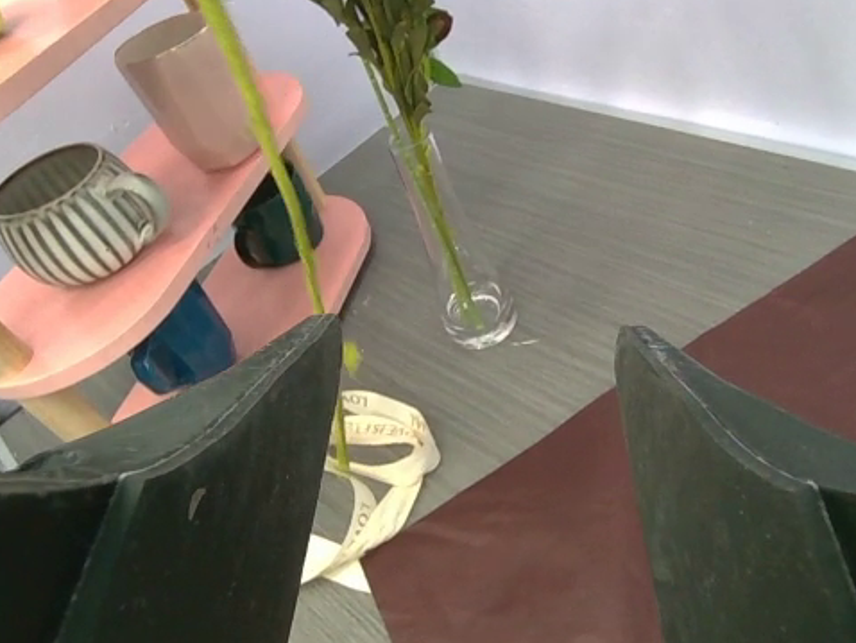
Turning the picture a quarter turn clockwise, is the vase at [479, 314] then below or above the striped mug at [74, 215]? below
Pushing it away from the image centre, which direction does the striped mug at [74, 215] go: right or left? left
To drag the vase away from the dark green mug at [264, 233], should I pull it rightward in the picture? yes
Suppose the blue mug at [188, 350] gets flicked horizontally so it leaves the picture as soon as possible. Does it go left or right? left
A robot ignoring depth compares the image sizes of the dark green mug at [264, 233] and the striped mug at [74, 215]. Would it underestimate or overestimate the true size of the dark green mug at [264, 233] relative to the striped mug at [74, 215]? underestimate
